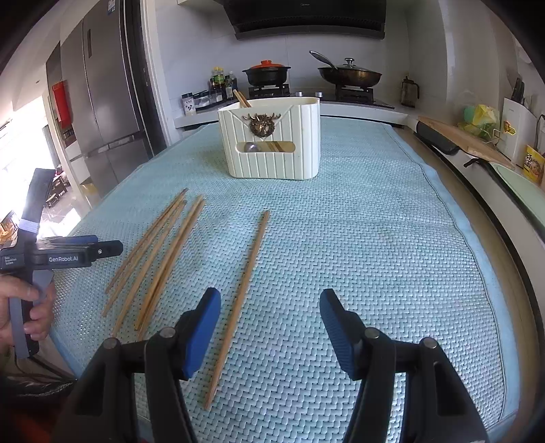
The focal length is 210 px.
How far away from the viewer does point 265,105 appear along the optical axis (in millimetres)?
363

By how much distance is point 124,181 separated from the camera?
466 mm

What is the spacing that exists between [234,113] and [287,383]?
1.111ft

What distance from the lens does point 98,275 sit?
8.57 inches

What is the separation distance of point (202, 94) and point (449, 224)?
111.8 cm

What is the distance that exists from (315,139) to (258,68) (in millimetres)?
834

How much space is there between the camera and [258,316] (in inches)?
6.68

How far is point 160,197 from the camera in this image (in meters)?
0.355

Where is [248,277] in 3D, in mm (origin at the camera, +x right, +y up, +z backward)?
(-20, -40, -200)

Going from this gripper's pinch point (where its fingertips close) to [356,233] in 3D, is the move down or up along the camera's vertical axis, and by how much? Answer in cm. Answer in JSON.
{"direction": "up", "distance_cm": 3.9}

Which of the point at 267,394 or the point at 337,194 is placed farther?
the point at 337,194

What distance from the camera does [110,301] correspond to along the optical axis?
185mm

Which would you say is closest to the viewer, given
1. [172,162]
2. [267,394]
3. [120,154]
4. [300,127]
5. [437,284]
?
[267,394]

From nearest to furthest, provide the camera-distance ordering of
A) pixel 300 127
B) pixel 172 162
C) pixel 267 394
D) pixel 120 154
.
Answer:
pixel 267 394 → pixel 300 127 → pixel 172 162 → pixel 120 154

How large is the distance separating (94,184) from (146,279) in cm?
172.9

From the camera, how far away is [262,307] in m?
0.176

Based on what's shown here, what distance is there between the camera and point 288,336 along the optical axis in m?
0.154

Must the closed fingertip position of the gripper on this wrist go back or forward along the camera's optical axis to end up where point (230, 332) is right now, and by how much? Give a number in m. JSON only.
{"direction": "forward", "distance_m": 0.029}

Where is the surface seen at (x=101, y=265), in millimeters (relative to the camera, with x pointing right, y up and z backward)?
(-246, -44, -232)

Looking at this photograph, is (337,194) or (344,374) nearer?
(344,374)

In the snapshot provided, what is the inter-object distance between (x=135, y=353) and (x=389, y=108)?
0.994m

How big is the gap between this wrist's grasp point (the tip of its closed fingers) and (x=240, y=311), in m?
0.061

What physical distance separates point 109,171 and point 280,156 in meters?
1.412

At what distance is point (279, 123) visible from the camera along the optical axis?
276 millimetres

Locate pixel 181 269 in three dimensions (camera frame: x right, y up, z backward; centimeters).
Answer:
(-9.8, -3.8, -21.7)

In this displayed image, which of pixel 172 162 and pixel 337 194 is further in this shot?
pixel 172 162

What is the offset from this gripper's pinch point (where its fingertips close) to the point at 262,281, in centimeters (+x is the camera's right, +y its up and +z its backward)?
(-0.8, -0.7, -6.8)
